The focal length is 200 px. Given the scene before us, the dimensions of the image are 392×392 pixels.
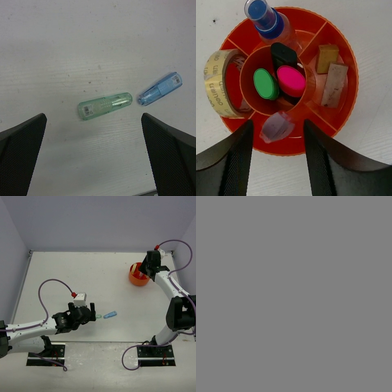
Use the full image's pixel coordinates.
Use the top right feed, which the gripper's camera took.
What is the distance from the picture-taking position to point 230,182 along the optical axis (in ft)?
0.276

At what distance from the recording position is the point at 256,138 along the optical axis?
0.720 ft

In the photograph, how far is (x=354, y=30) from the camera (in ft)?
0.915

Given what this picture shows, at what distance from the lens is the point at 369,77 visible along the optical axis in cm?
27.7

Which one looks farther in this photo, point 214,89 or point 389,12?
point 389,12

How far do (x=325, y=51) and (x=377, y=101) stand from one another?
10.6 centimetres

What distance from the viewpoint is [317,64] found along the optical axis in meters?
0.242

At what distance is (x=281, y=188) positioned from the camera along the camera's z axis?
0.302 m

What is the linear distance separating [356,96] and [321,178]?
114 millimetres

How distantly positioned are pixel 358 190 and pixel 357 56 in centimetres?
25.1

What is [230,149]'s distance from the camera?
0.091 meters

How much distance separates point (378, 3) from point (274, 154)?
234mm

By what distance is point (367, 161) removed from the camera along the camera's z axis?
0.080m

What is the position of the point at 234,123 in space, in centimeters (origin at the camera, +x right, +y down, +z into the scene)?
(-6.6, 2.8, 22.1)

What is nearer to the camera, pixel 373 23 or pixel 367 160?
pixel 367 160

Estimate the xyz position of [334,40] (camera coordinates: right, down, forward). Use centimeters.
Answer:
(4.3, -6.0, 21.7)

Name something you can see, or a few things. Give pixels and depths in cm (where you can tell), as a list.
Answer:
- erasers (334, 85): 23.6 cm
- tub (343, 118): 20.2 cm
- tape ring (217, 87)
- highlighters (291, 80): 16.6 cm

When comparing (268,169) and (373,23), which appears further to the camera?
(268,169)
